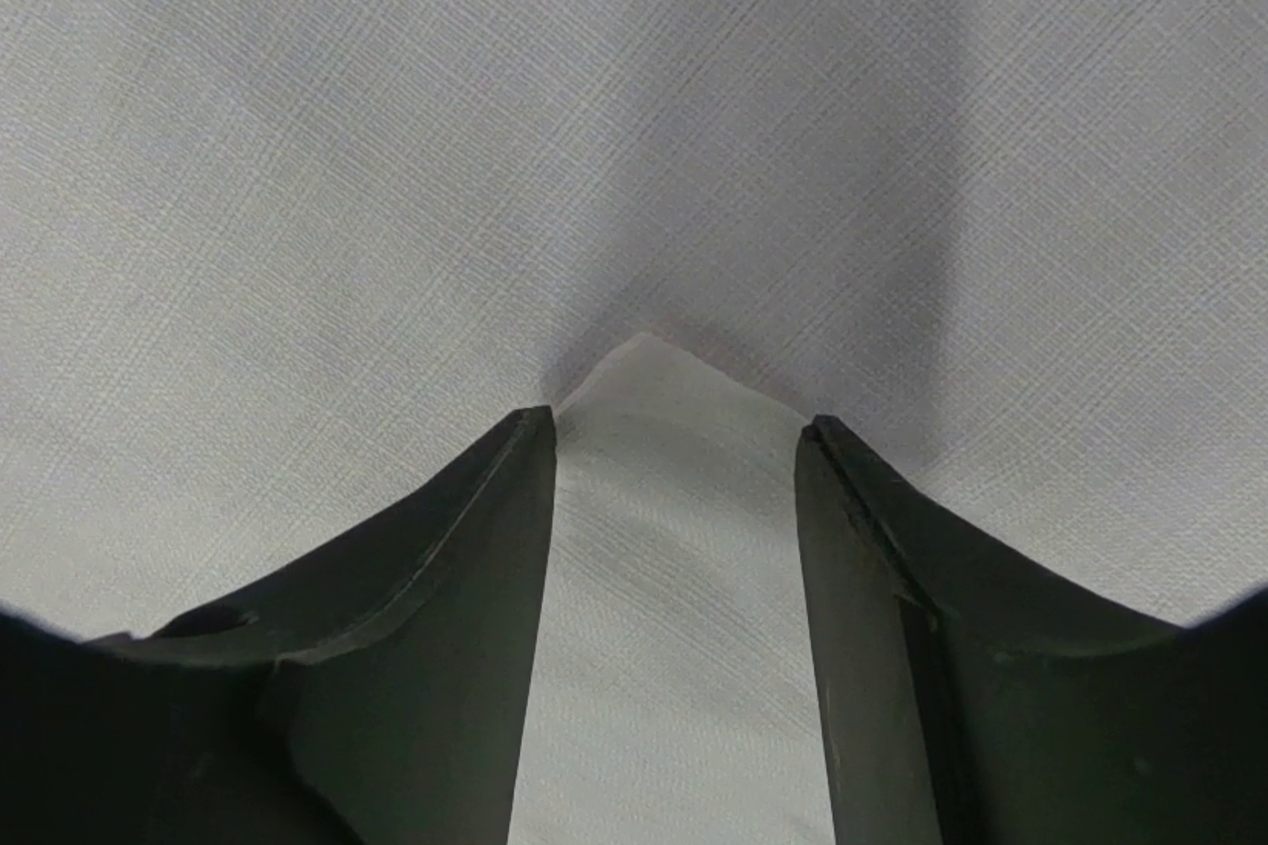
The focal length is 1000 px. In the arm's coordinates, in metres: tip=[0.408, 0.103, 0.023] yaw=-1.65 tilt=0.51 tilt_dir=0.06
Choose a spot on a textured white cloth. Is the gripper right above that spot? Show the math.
Textured white cloth: at (1073, 102)
Going straight down, the gripper lands at: (672, 419)
Gap right in the picture ≈ 0.054 m
Gap up in the picture ≈ 0.049 m
Picture right, in the arm's axes = (cos(yaw), sin(yaw)) = (cos(-1.65), sin(-1.65)) = (-0.079, -0.997)
Picture up, in the arm's axes = (-sin(yaw), cos(yaw)) = (0.997, -0.079)
Move = gap right * picture right + gap up * picture up = 0.054 * (-0.079, -0.997) + 0.049 * (0.997, -0.079) = (0.045, -0.058) m
Goal = tip + move = (0.408, 0.103) + (0.045, -0.058) = (0.453, 0.045) m
Distance to move = sqrt(0.045^2 + (-0.058)^2) = 0.073 m
Lined up (within 0.02 m)? 0.073 >= 0.02, so no
